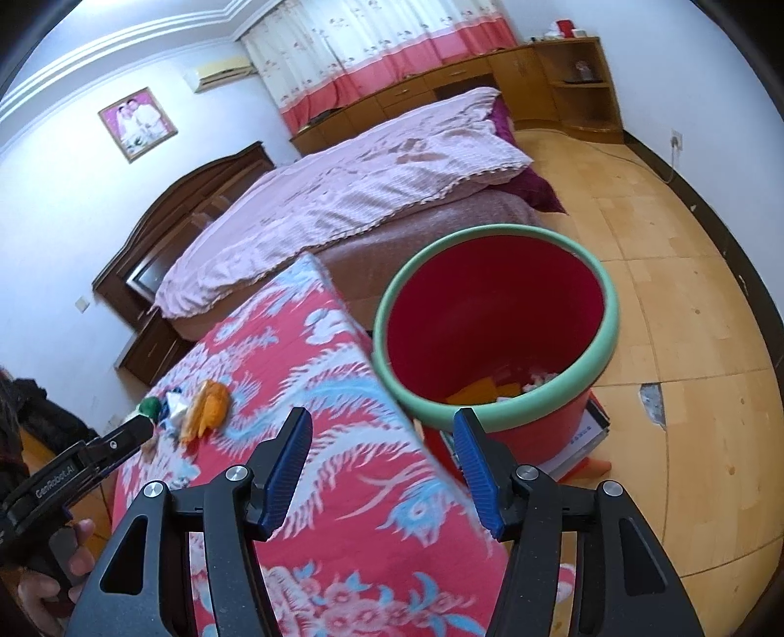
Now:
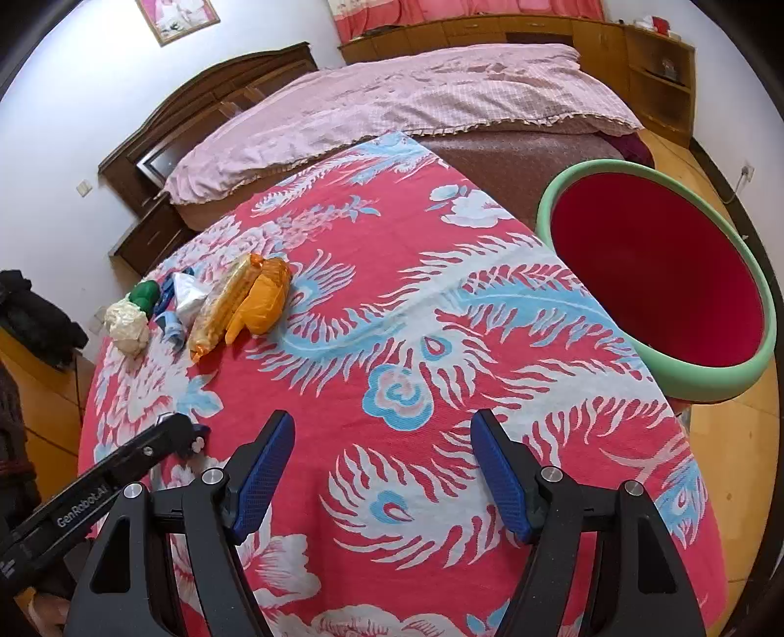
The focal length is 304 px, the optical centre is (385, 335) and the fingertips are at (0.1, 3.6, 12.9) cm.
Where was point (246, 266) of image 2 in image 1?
[206, 388]
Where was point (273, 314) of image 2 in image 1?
[218, 417]
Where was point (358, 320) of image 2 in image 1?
[258, 415]
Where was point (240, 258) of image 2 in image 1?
[204, 381]
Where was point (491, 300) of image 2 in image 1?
[316, 394]
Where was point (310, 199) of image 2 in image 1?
[246, 330]
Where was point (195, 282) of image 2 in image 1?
[181, 398]
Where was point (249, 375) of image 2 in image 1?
[212, 452]
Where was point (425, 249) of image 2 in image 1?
[293, 365]
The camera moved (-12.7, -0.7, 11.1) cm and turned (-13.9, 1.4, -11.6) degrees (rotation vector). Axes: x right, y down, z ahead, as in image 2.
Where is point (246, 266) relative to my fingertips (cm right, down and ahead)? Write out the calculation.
Match in image 1: (206, 388)
Lens distortion: too large to triangulate
Depth ~ 21.5 cm
Right of the camera ~ -10.8 cm
Down from the camera ~ -5.4 cm
From the fingertips = (right, down, depth) - fingertips = (-10.8, -5.4, 21.5) - (0.1, 3.6, 12.9) = (-10.9, -9.0, 8.6) cm
Between the fingers? no
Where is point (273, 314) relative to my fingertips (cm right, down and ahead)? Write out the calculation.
Match in image 1: (218, 417)
Lens distortion: too large to triangulate
Depth ~ 18.1 cm
Right of the camera ~ -7.0 cm
Down from the camera ~ -1.3 cm
From the fingertips = (right, down, depth) - fingertips = (-7.0, -1.3, 18.1) - (0.1, 3.6, 12.9) = (-7.1, -4.9, 5.2) cm
Between the fingers? no
